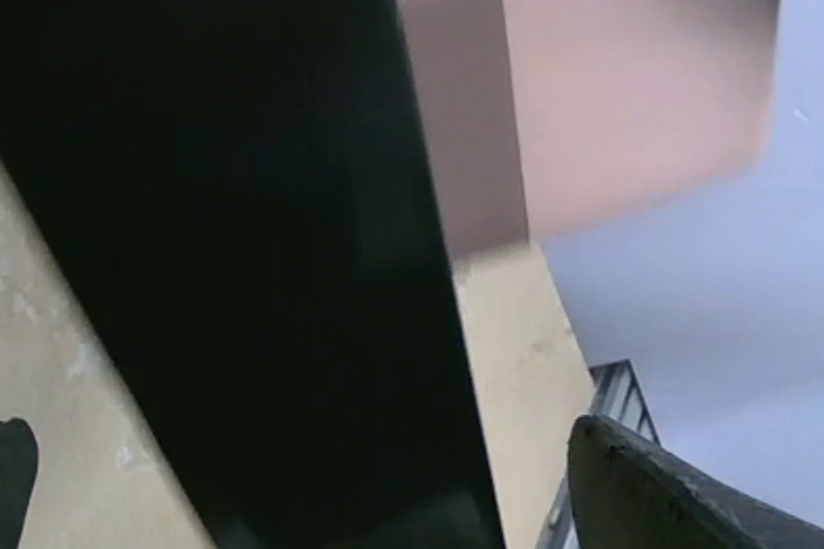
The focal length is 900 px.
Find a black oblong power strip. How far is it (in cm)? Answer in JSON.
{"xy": [237, 193], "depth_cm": 7.3}
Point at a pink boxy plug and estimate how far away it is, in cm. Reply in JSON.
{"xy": [615, 45], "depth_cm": 9.4}
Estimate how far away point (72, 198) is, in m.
0.071
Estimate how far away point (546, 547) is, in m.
0.561
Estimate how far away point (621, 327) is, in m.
0.694
